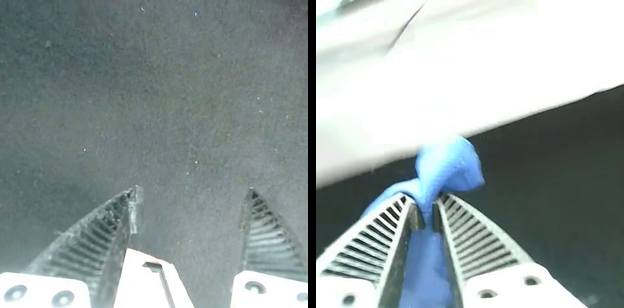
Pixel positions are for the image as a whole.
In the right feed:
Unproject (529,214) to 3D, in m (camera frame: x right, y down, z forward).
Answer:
(0.111, 0.113, 0.549)

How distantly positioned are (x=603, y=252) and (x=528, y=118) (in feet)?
1.444

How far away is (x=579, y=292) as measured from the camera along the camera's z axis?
410mm

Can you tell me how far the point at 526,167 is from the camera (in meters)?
0.656

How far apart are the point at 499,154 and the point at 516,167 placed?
0.076 m

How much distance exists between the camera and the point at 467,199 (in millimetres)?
648

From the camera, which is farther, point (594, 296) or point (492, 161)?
point (492, 161)

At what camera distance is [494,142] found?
2.552ft

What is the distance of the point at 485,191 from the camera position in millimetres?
640

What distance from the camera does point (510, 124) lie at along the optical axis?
32.24 inches

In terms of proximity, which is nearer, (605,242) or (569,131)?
(605,242)

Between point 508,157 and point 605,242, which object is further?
point 508,157

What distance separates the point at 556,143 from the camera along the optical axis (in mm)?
682

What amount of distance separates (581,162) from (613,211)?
0.140 m

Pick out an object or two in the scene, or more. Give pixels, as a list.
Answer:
- blue shirt (446, 167)

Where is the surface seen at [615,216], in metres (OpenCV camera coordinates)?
(0.236, 0.101, 0.483)

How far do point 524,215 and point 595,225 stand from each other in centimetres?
12.2

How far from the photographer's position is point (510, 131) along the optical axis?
2.604 feet
